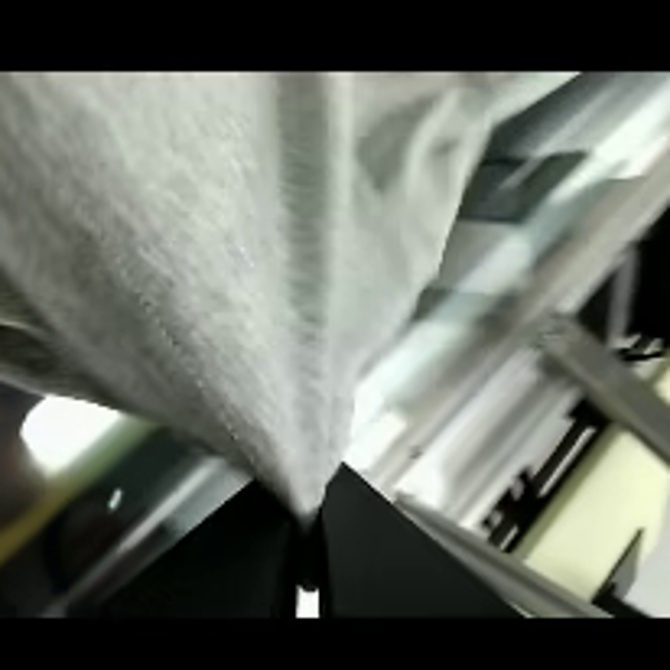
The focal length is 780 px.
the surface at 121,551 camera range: 37.2 cm.
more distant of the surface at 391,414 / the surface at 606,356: The surface at 606,356.
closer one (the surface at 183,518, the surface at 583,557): The surface at 183,518.
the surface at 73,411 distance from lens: 31.5 cm.
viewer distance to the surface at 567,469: 80.6 cm.
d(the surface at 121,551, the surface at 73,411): 9.3 cm.
